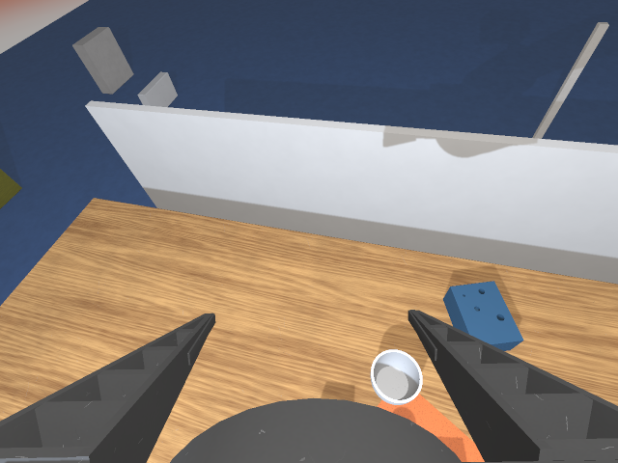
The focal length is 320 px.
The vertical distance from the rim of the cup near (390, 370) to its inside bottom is 4.6 cm.
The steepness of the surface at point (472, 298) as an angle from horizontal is 0°.
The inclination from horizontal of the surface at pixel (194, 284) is 0°.
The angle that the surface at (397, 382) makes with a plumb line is 90°.
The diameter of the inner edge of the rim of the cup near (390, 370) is 5.9 cm.
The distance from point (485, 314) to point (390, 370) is 16.0 cm.
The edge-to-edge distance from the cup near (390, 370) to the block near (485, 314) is 8.5 cm.
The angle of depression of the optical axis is 53°.
